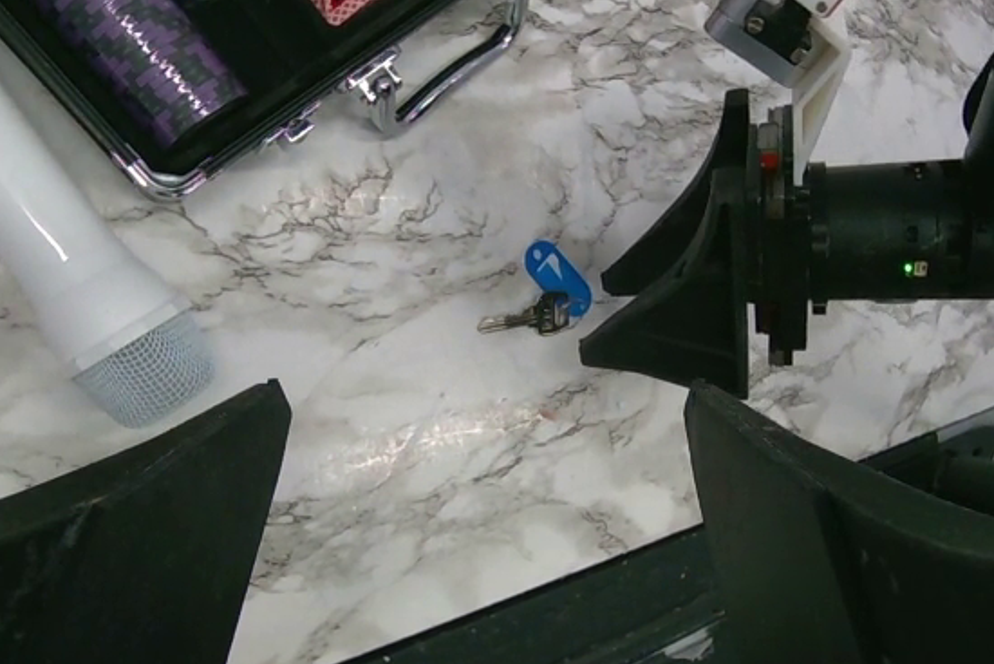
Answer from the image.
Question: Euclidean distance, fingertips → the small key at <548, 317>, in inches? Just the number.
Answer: 9.3

